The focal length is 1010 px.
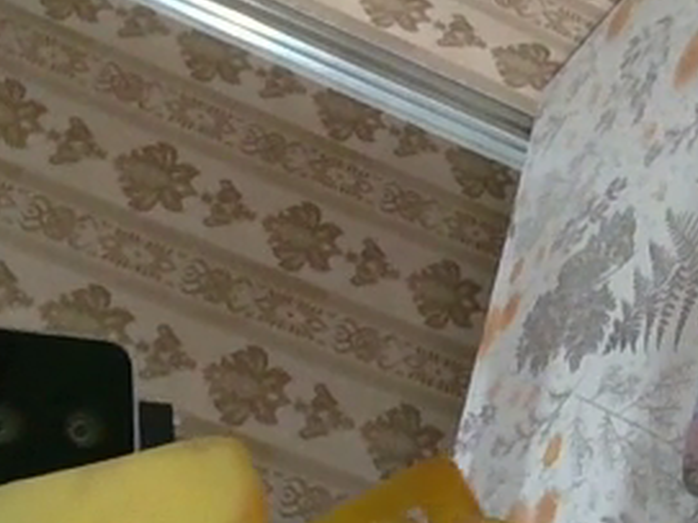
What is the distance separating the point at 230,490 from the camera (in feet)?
0.419

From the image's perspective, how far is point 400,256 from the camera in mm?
903

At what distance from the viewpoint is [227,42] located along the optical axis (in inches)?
36.71

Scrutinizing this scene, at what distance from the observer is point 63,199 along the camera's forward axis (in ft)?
2.739

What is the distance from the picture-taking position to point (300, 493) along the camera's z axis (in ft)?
2.626

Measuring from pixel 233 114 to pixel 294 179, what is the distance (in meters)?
0.081

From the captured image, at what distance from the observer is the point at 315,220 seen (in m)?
0.893

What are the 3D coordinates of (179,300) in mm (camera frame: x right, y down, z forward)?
(-136, 30, 831)

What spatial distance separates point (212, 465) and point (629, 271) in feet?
1.558

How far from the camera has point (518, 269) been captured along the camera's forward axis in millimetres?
774

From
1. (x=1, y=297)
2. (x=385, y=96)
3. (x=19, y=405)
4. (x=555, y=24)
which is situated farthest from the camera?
(x=385, y=96)

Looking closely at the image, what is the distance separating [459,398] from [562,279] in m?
0.226

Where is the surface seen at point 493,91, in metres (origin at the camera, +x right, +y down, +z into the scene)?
(0.138, -0.163, 0.947)

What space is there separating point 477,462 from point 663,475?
25.5 cm

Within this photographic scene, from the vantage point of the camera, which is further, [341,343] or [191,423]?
[341,343]

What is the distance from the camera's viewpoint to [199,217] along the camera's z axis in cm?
86.3

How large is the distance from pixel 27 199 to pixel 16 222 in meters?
0.022

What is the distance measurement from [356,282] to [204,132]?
0.615 ft

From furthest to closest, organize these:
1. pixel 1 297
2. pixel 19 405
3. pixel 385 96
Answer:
1. pixel 385 96
2. pixel 1 297
3. pixel 19 405

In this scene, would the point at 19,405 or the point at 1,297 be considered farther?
the point at 1,297

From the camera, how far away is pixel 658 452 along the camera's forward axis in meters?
0.465

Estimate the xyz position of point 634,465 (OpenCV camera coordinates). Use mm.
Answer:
(137, 97, 480)

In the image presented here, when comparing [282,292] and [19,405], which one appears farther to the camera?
[282,292]
